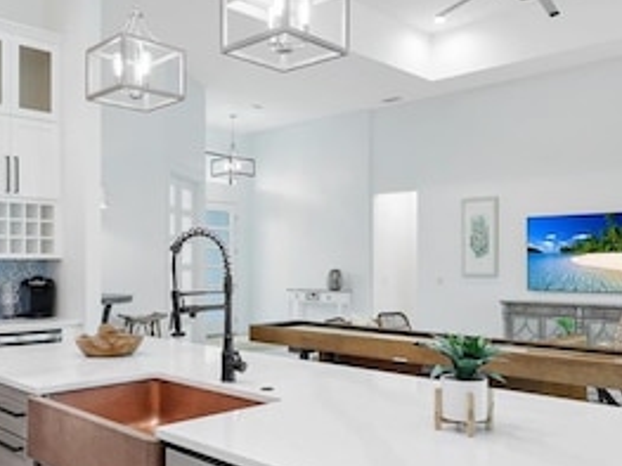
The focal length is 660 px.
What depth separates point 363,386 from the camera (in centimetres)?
213

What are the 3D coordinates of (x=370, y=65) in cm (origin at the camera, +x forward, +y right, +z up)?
(725, 64, 178)

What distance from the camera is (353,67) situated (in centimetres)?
739

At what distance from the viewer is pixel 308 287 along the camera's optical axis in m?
10.3

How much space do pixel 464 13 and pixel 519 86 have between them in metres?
1.22

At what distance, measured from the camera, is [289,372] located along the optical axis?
7.89 ft

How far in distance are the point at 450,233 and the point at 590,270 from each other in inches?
72.3

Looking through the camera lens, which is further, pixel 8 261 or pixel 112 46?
pixel 8 261

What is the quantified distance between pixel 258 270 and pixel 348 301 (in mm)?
2174

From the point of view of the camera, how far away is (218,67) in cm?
781

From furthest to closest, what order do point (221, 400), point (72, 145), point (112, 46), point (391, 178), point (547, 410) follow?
point (391, 178)
point (72, 145)
point (112, 46)
point (221, 400)
point (547, 410)

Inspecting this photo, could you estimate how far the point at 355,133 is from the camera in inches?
383

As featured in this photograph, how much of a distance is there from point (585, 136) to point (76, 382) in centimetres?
653

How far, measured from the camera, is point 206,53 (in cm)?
723

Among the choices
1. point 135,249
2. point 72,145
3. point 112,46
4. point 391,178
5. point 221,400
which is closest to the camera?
point 221,400

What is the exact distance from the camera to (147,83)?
2.88 m

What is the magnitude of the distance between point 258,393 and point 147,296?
17.0 feet

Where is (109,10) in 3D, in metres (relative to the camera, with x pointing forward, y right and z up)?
(5.99, -1.79, 1.95)

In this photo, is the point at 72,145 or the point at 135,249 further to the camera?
the point at 135,249

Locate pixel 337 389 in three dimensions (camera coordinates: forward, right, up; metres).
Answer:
(2.10, 0.08, -0.51)

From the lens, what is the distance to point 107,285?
659 cm

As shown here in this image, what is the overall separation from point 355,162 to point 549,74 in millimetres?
3038

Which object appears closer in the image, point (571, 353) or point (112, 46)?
point (571, 353)
